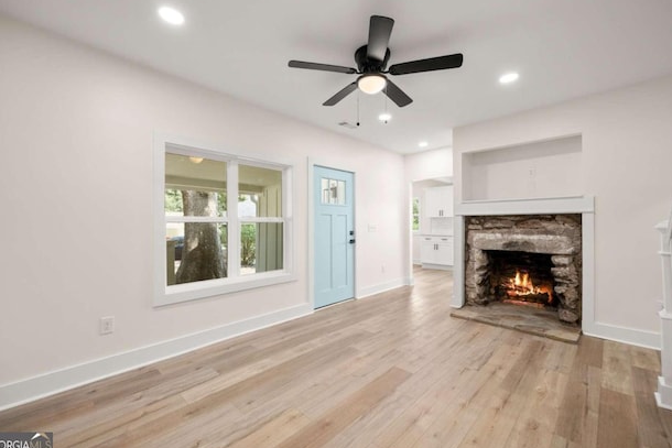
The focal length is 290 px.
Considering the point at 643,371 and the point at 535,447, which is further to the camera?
the point at 643,371

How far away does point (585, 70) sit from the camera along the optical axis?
2710 millimetres

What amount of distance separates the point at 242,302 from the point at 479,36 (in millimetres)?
3444

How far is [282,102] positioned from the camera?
11.1 ft

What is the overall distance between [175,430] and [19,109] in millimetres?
2505

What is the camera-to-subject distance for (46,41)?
7.07 feet

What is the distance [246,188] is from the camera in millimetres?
3637

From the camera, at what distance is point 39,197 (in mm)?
2134

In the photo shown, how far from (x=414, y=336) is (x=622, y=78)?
3.41 m

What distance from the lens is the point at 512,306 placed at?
13.8 ft

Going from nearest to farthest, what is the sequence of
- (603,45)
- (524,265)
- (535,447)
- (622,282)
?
1. (535,447)
2. (603,45)
3. (622,282)
4. (524,265)

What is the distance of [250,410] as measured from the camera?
1.97 meters

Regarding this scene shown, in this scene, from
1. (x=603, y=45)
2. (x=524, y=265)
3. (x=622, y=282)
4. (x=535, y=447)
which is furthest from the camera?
(x=524, y=265)

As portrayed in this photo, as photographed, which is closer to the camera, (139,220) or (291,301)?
(139,220)

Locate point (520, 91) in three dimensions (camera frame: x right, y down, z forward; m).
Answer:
(2.04, -1.46, 3.15)

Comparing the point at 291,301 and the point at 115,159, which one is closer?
the point at 115,159

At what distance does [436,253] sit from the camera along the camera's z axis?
804cm

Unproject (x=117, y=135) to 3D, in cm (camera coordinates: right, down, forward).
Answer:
(-191, -77, 248)

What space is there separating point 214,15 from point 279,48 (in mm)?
542

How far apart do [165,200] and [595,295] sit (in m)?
4.80

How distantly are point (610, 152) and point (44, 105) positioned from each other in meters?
5.33

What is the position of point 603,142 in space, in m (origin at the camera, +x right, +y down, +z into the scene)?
(2.98, -0.91, 3.18)

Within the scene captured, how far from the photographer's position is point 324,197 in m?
4.39
